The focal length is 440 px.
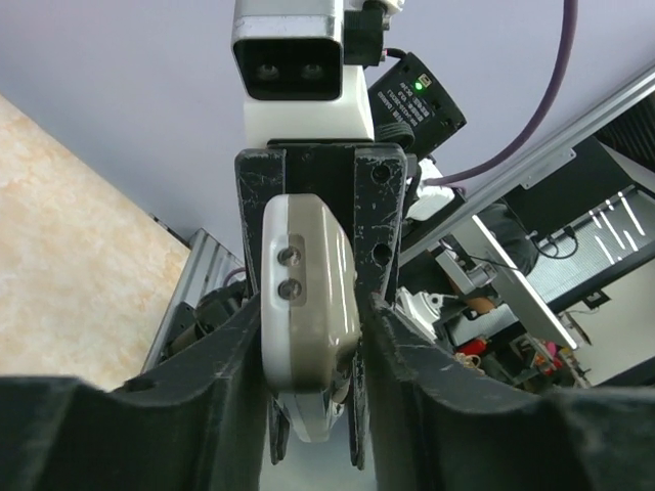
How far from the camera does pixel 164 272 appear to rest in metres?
0.684

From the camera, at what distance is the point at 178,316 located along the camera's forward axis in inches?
25.20

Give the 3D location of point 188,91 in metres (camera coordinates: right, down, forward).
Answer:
(-0.224, -0.248, 0.704)

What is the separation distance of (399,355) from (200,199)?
2.539 feet

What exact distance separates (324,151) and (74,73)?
2.197ft

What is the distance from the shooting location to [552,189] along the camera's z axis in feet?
2.995

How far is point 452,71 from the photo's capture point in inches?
27.73

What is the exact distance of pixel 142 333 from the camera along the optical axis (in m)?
0.578

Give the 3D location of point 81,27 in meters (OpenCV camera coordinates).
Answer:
(-0.370, -0.329, 0.648)

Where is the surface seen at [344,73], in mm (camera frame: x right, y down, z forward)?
(7, -76, 194)

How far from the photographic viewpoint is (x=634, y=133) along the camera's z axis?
4179 millimetres

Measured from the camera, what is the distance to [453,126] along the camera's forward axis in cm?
26.5

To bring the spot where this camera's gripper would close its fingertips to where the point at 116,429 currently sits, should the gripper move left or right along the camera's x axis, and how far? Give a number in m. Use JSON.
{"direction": "left", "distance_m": 0.017}

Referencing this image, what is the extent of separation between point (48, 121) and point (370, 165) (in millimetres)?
734

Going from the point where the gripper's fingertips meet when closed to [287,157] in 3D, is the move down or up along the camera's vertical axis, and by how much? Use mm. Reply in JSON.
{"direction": "up", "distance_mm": 58}

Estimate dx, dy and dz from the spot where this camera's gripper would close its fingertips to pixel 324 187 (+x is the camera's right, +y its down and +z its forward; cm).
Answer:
(0.3, -4.5, 4.9)

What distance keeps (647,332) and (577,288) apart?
65.9 centimetres

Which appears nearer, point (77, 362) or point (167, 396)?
point (167, 396)

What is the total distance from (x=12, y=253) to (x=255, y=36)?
0.480 m

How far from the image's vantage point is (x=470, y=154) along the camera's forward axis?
784 millimetres

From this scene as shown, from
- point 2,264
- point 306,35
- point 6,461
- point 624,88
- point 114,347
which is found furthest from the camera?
point 624,88

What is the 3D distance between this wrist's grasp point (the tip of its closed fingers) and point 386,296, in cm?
5.7

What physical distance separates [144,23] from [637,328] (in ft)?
15.516

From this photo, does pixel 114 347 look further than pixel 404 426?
Yes

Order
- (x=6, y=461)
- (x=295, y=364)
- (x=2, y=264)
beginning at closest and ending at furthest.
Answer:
(x=6, y=461), (x=295, y=364), (x=2, y=264)

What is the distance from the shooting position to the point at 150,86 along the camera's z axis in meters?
0.697

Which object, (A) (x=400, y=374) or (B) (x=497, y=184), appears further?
(B) (x=497, y=184)
